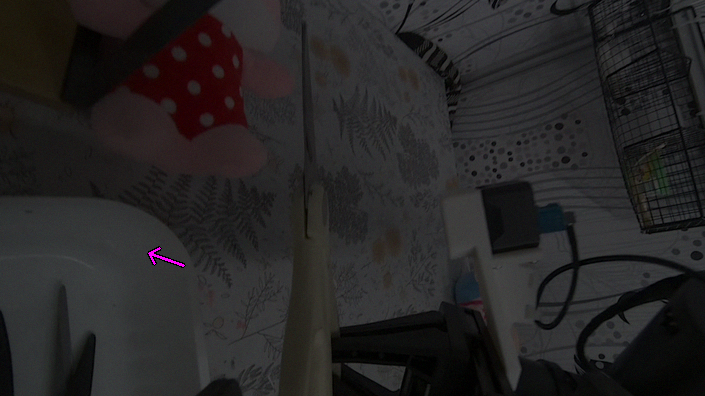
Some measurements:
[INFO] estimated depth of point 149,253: 20.1 cm
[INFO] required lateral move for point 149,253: left
